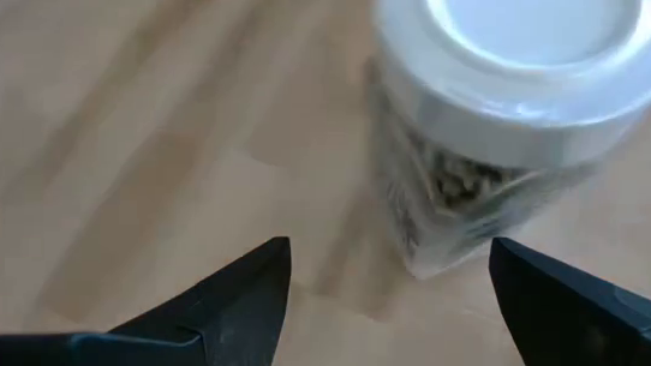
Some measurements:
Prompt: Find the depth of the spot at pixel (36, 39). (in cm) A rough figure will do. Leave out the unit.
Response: 22

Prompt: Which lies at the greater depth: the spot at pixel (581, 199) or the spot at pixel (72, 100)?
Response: spot at pixel (72, 100)

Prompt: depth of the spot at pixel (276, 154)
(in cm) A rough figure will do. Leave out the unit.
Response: 17

